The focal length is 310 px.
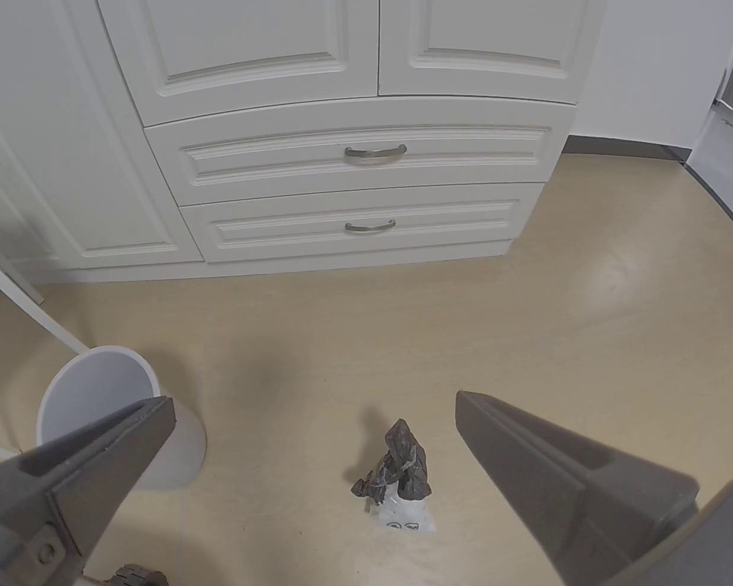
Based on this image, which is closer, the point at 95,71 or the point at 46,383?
the point at 95,71

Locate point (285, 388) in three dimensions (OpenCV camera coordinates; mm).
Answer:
(-161, 199, 610)

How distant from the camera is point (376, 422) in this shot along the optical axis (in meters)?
0.588

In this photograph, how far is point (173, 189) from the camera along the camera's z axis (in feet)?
1.606

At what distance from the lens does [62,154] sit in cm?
36.2

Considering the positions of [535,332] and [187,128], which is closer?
[187,128]

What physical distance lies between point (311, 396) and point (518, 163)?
2.024ft

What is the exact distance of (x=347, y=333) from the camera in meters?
0.691

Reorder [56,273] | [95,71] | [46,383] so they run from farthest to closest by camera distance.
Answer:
[56,273] → [46,383] → [95,71]

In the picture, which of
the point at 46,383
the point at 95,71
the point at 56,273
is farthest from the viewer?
the point at 56,273

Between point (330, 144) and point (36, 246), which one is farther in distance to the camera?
point (36, 246)

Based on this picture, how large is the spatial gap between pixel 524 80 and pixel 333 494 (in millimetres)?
771

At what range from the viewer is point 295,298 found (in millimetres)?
733

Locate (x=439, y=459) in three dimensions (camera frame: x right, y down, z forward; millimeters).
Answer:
(142, 311, 555)

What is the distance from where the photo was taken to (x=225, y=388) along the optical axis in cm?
59.6

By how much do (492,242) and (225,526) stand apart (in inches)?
33.36

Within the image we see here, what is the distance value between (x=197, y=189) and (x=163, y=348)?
39.1 centimetres

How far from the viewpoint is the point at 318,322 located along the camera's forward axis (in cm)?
70.1

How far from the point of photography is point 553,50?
0.373 m

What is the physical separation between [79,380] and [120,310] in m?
0.368

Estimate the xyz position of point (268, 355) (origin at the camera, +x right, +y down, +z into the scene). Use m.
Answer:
(-0.209, 0.139, 0.648)

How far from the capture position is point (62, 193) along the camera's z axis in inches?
16.87

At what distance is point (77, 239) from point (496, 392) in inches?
40.89
